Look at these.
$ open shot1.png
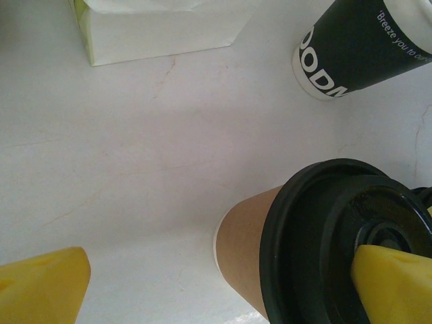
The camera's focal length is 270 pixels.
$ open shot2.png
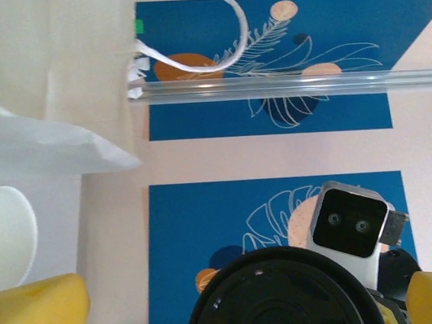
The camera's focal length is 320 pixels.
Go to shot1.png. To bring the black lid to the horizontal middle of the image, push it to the left.
